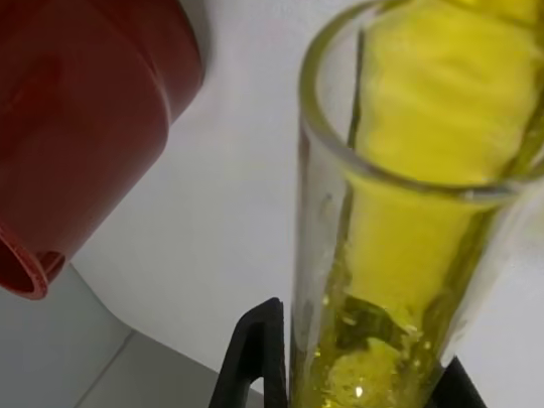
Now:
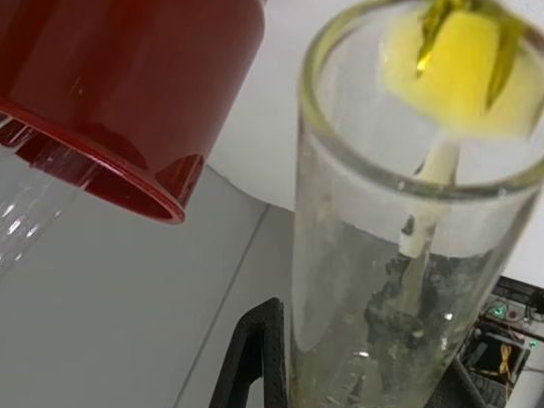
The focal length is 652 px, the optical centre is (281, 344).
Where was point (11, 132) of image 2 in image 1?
out of view
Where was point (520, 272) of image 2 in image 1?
out of view
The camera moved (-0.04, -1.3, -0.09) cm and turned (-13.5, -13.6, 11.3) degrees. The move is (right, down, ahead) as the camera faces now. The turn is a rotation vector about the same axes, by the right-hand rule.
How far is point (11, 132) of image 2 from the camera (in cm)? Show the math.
Same point in image 1: out of view, so can't triangulate
Depth by eye ≈ 20.9 cm
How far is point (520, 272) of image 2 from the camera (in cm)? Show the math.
Same point in image 1: out of view, so can't triangulate
Depth by eye ≈ 42.2 cm
